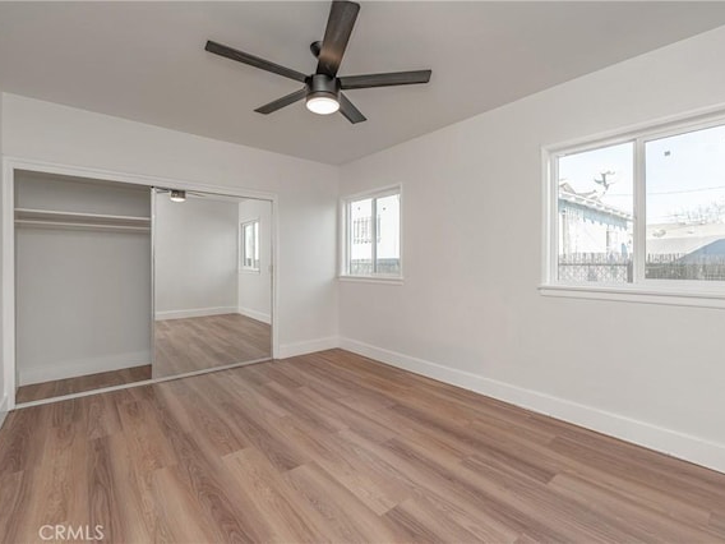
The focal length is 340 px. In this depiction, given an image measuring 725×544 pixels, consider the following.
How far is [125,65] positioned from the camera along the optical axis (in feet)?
7.95

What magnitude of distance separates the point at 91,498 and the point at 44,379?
8.28 feet

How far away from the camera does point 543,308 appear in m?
2.70

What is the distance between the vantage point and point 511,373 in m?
2.90

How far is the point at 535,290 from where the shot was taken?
2.74 metres

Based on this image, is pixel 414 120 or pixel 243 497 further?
pixel 414 120

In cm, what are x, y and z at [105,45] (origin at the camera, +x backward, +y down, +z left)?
(-220, -145, 164)

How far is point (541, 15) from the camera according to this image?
187 cm

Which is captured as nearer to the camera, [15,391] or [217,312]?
[15,391]

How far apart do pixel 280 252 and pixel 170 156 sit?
1.55 meters

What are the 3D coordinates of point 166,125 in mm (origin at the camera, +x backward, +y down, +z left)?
(-3456, -1470, 1966)

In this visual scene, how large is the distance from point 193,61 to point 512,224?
2.72 m

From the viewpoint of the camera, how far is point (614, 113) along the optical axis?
231 centimetres

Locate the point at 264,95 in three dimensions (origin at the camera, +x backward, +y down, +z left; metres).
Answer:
(-2.78, -1.44, 0.79)

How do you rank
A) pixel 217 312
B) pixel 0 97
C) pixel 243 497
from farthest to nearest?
pixel 217 312 > pixel 0 97 > pixel 243 497

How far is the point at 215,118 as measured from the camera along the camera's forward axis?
3.25 meters

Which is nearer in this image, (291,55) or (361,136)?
(291,55)

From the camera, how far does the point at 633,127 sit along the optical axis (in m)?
2.23

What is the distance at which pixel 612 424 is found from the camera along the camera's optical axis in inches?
91.6

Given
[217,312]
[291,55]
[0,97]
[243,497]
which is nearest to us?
[243,497]

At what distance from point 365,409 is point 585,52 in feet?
9.94

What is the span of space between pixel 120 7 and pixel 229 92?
919 mm

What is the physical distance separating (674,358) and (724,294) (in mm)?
472
